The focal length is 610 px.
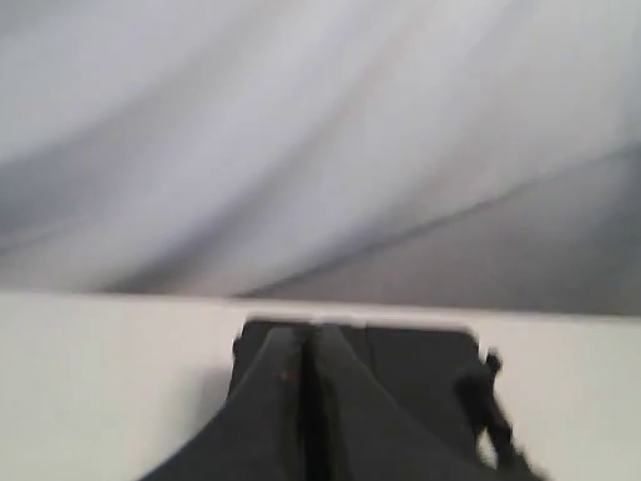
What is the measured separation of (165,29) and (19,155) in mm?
296

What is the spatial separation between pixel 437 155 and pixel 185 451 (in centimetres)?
93.4

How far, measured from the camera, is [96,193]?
3.130ft

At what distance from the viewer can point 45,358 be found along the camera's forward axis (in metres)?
0.58

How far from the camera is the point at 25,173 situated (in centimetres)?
93.6

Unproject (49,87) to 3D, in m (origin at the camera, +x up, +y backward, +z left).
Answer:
(0.227, -0.900, 0.402)

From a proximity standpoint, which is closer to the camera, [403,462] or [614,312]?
[403,462]

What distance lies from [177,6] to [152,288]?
0.44 m

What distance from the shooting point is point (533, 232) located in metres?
1.03

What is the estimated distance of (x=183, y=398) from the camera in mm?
536

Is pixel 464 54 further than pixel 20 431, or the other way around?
pixel 464 54

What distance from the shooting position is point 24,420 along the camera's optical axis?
1.616 feet

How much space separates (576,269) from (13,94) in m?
0.94

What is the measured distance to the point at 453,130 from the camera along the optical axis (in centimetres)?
96.2

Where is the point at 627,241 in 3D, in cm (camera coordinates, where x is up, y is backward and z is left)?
(-0.1, -103.8, -50.5)

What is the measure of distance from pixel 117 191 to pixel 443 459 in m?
0.95

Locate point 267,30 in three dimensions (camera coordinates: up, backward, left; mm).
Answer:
(310, -901, 78)

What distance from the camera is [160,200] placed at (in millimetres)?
963

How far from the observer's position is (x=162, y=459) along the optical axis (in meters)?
0.46

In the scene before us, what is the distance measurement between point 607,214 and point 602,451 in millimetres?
609

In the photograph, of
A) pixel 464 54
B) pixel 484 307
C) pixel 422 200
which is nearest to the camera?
pixel 464 54

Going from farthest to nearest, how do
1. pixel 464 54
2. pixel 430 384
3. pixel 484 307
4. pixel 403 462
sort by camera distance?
pixel 484 307, pixel 464 54, pixel 430 384, pixel 403 462

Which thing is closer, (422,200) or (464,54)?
(464,54)
